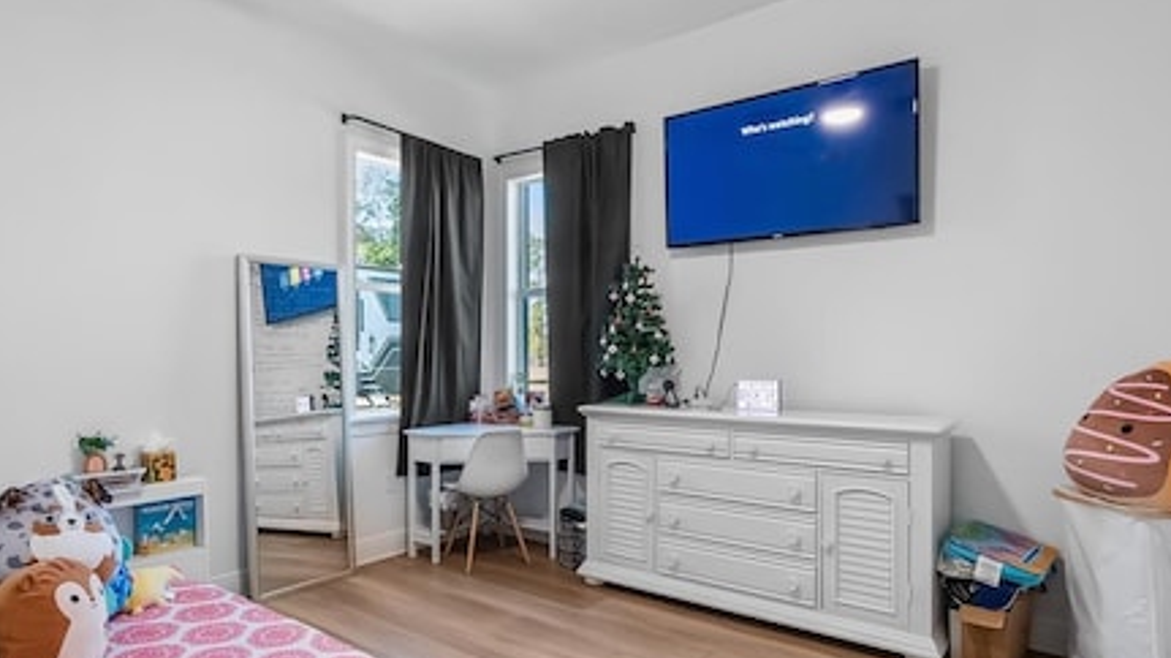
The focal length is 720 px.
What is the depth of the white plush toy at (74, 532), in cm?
226.4
